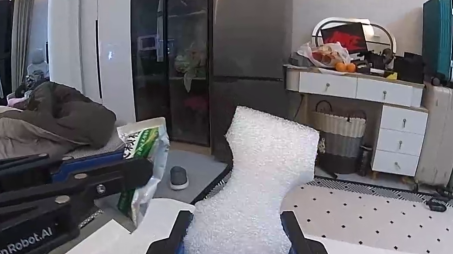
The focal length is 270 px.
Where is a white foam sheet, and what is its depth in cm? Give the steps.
Location: (236, 242)
Edge pixels: (194, 210), (288, 240)
Span in the image = sqrt((288 - 194)^2 + (240 - 210)^2) = 99 px
Physical span ≈ 3.8 cm
Distance from the camera = focal length * physical span / span in the image = 270 * 3.8 / 99 = 10.4 cm
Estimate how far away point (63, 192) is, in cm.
10.8
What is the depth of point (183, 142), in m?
2.253
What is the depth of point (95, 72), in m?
2.326
